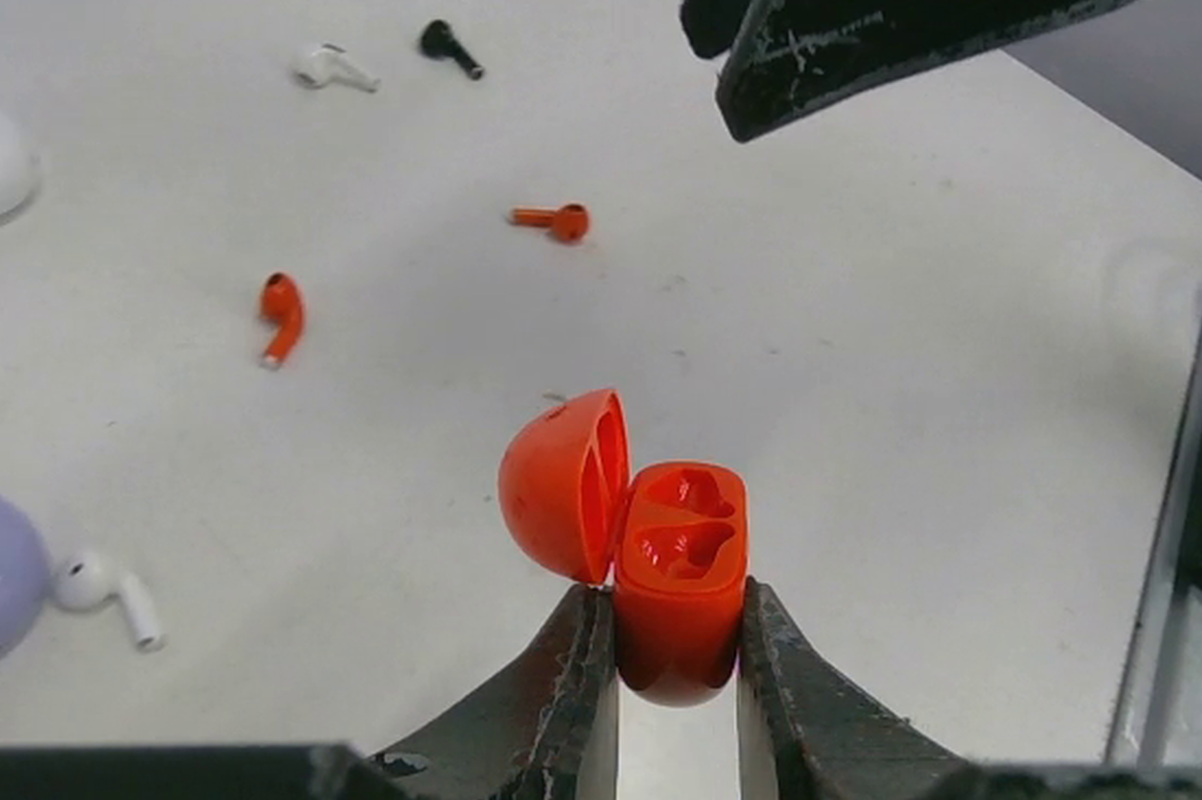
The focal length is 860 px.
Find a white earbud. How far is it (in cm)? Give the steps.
Position in the image: (90, 580)
Edges: (60, 570), (160, 624)
Size in pixels = sqrt((160 - 60)**2 + (624 - 570)**2) = 114 px
Real size ~ 2.8 cm
Distance = focal length * real size / size in pixels = 860 * 2.8 / 114 = 21.1 cm
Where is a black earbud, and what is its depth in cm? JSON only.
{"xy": [440, 44], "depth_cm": 39.3}
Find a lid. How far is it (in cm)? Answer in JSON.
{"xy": [564, 471], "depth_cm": 12.9}
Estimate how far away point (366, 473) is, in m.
0.272
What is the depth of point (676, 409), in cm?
32.8
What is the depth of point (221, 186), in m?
0.314
